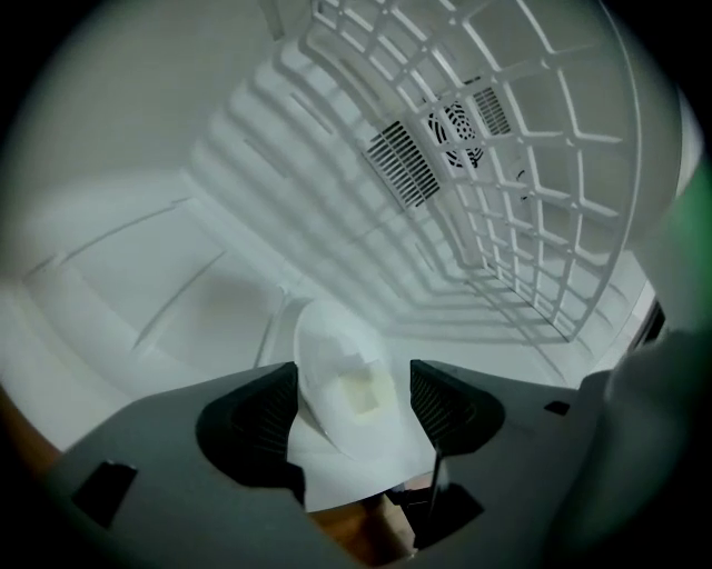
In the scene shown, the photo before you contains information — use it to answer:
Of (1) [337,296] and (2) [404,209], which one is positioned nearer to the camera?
(2) [404,209]

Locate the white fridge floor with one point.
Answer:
[146,290]

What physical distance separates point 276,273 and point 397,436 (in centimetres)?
23.2

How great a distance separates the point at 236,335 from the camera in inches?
4.09

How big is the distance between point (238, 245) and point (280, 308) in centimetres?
8.1

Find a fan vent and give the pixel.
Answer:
(456, 118)

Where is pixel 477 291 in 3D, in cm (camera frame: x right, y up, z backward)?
(17.9, -1.1, -21.5)

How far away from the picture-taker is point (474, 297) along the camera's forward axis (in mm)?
215

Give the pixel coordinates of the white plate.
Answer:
[344, 383]

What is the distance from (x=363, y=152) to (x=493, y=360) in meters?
0.27

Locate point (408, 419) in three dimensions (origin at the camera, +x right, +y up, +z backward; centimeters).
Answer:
(6.5, -16.5, -16.7)

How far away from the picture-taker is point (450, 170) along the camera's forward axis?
142 millimetres

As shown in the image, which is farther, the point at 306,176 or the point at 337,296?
the point at 337,296

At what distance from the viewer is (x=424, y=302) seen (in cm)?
26.9

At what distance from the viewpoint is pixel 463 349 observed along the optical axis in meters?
0.19

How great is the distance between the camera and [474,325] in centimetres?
19.4

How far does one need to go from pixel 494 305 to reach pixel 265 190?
310 millimetres

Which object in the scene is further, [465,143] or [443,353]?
[443,353]

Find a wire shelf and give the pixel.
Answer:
(533, 167)

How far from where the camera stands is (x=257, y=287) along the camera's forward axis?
0.15 meters

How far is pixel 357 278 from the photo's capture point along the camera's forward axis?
0.760ft
